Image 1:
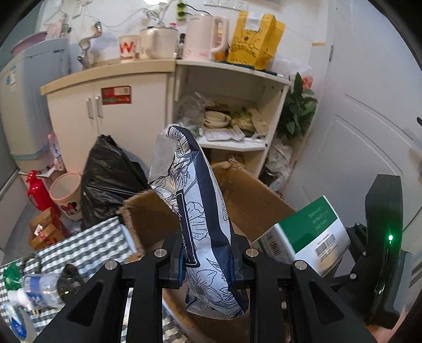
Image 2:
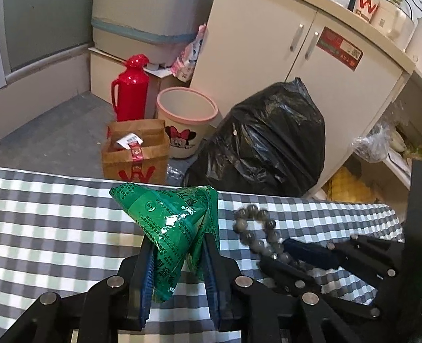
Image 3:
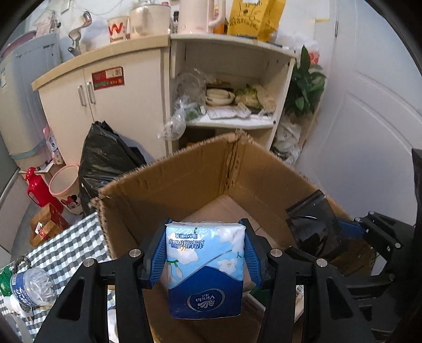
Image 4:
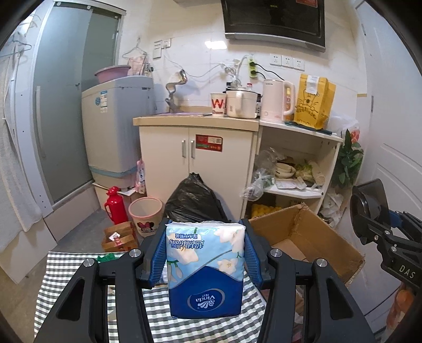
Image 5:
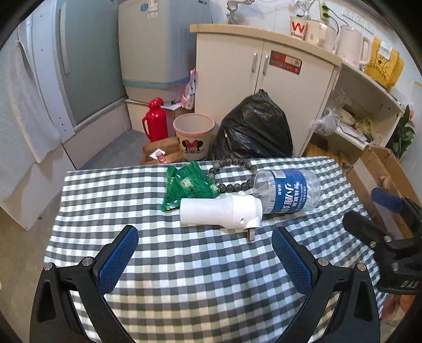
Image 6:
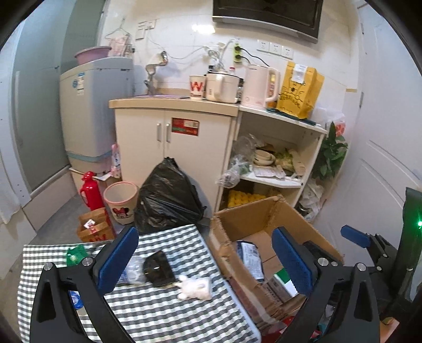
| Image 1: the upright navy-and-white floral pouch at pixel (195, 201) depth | 8.0cm |
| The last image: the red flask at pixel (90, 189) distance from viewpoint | 85.6cm |
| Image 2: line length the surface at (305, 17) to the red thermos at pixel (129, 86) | 65.5cm |
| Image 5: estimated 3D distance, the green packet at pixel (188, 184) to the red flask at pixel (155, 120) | 75.0cm |
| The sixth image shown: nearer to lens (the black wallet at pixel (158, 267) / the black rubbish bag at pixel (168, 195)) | the black wallet |
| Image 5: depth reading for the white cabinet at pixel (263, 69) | 58.3cm |
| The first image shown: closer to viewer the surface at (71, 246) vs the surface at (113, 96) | the surface at (71, 246) |
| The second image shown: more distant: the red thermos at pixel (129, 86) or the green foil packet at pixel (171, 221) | the red thermos |
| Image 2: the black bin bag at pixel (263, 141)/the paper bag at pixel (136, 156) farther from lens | the black bin bag |
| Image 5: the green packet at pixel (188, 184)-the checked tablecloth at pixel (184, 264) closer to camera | the checked tablecloth |
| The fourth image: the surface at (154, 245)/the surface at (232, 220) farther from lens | the surface at (232, 220) |
